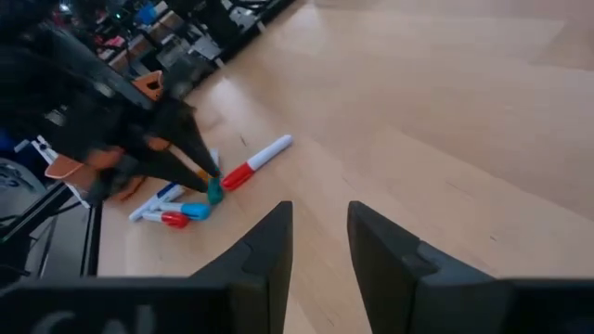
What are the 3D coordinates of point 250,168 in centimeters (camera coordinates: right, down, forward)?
(-4.7, 0.0, 29.9)

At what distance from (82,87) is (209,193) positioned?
0.447 feet

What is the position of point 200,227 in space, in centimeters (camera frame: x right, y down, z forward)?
(-9.5, 5.7, 29.2)

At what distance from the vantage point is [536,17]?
0.238 meters

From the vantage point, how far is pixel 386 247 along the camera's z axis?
0.073 meters

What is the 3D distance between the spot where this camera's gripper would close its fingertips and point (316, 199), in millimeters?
130

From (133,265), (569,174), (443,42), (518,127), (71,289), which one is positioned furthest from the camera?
(133,265)

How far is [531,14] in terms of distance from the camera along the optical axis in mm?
243

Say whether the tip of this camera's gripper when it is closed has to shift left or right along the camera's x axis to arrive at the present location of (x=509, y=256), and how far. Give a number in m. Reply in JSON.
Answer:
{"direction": "right", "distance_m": 0.094}

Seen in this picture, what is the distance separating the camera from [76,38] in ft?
0.838

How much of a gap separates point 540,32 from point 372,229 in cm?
24.8

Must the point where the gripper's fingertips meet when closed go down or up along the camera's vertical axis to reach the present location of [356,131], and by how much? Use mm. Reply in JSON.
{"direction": "up", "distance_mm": 51}

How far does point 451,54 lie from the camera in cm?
26.2

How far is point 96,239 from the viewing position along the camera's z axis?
0.393m

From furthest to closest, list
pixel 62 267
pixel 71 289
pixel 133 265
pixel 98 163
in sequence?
pixel 62 267, pixel 133 265, pixel 98 163, pixel 71 289

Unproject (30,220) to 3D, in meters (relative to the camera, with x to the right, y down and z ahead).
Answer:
(-0.469, 0.091, 0.524)

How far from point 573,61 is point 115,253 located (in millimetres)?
446

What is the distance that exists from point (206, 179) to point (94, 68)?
135 mm

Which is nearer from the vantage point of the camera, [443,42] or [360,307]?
[360,307]

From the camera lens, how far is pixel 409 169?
21.1cm

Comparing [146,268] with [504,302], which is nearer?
[504,302]

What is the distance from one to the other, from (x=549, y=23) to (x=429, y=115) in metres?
0.113

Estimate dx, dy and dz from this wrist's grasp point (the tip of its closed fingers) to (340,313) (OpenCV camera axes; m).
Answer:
(0.014, 0.065, 0.065)

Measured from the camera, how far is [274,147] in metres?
0.299

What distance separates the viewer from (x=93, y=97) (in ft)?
0.771

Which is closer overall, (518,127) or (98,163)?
(518,127)
